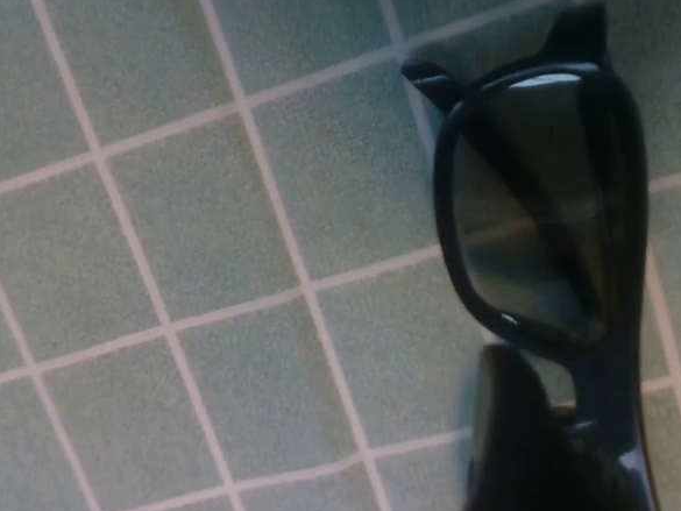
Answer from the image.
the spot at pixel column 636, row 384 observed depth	169 mm
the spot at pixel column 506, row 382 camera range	92 mm
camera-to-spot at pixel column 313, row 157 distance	176 mm
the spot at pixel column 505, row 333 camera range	170 mm
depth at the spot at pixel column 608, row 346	167 mm
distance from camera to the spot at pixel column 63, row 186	188 mm
